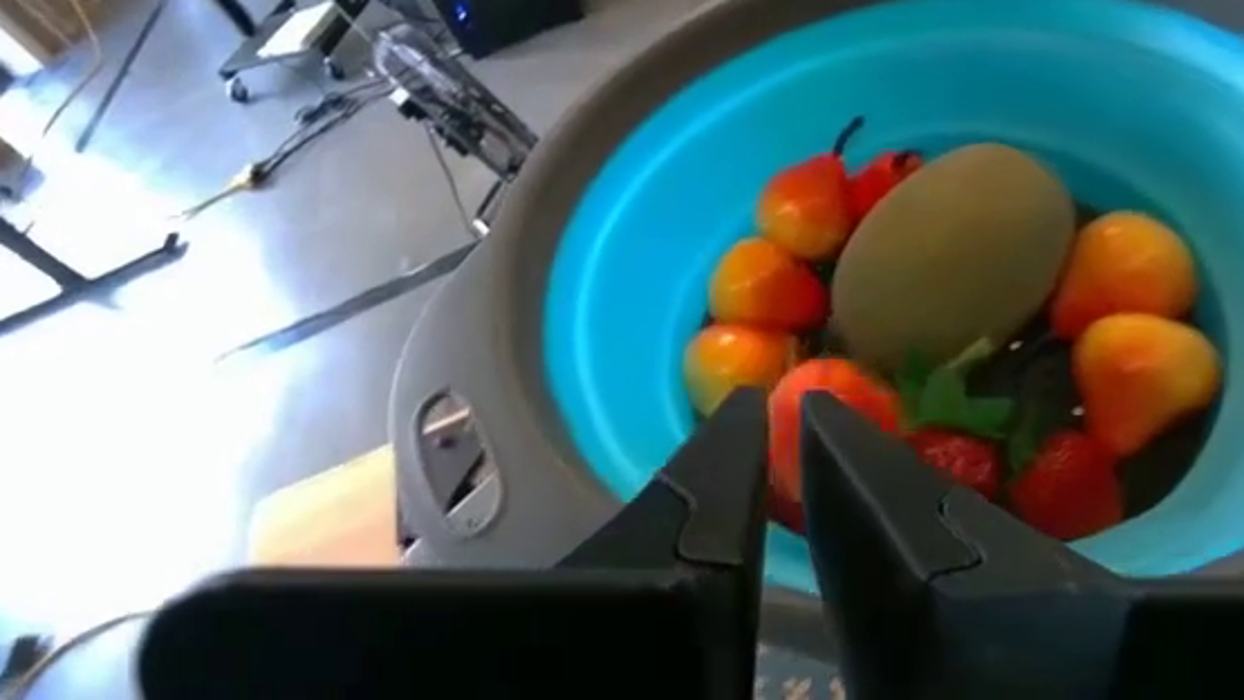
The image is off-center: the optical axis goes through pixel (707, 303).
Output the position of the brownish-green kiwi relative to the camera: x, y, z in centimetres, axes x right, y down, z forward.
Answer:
6.2, -1.1, 18.0
